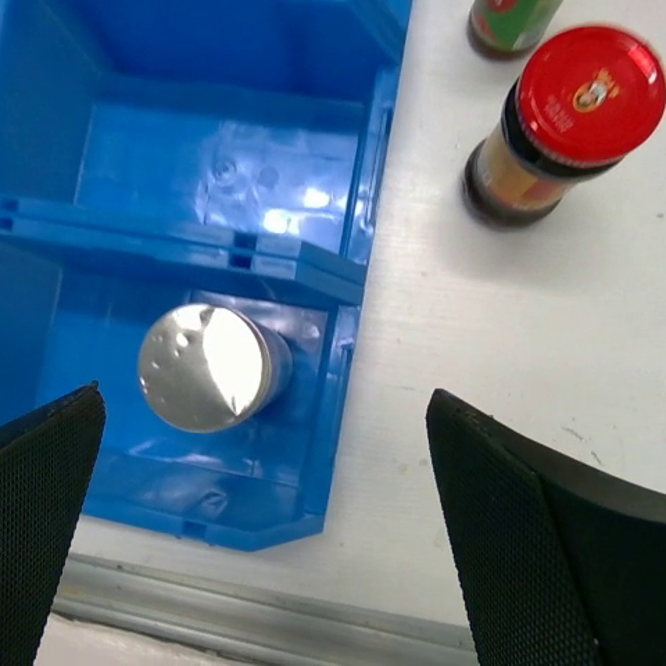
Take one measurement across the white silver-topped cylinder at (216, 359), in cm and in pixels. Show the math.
Actual size ≈ 5.8 cm
Endpoints: (178, 427), (242, 314)
Size in pixels = √((242 - 178)² + (427 - 314)²) = 130 px
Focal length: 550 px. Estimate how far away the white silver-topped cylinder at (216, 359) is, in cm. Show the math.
Distance = focal length × actual size / size in pixels = 550 × 5.8 / 130 = 24.5 cm
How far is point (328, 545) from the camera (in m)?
0.38
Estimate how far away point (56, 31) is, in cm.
34.7
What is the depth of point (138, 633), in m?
0.39
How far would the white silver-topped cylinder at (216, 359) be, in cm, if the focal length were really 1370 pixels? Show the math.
Distance = focal length × actual size / size in pixels = 1370 × 5.8 / 130 = 61.1 cm
